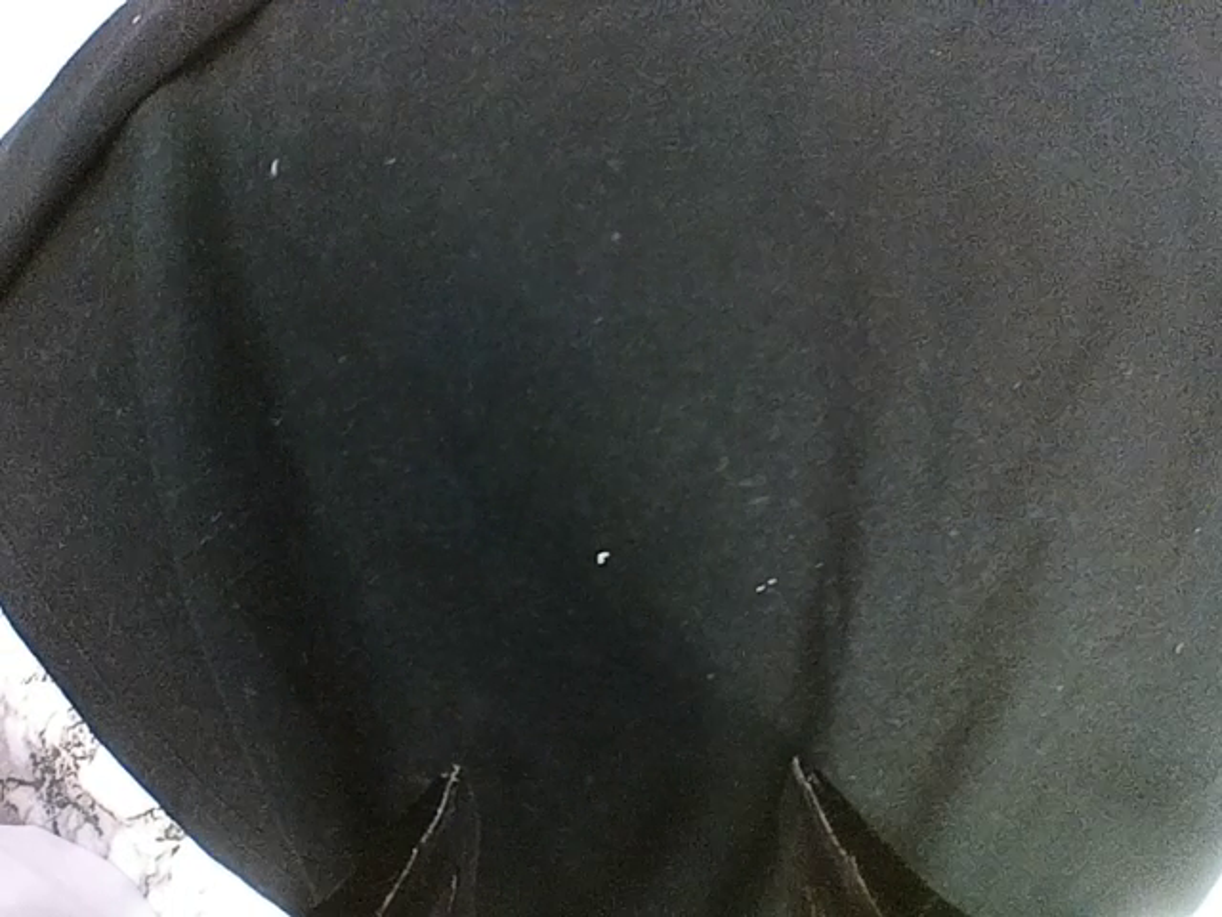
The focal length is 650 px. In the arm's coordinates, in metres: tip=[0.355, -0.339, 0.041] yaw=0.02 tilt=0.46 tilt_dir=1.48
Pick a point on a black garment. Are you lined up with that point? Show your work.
Black garment: at (613, 409)
Going straight down, the gripper lands at: (621, 736)
Offset right in the picture ≈ 0.000 m
Offset up in the picture ≈ 0.066 m
Picture right, in the arm's axes = (cos(yaw), sin(yaw)) = (cos(0.02), sin(0.02)) = (1.000, 0.020)
Picture up, in the arm's axes = (-sin(yaw), cos(yaw)) = (-0.020, 1.000)
Move = offset right * picture right + offset up * picture up = 0.000 * (1.000, 0.020) + 0.066 * (-0.020, 1.000) = (-0.001, 0.066) m
Goal = tip + move = (0.355, -0.339) + (-0.001, 0.066) = (0.354, -0.273) m
Length of the move = sqrt((-0.001)^2 + 0.066^2) = 0.066 m
Lined up (within 0.02 m)? 0.066 >= 0.02, so no
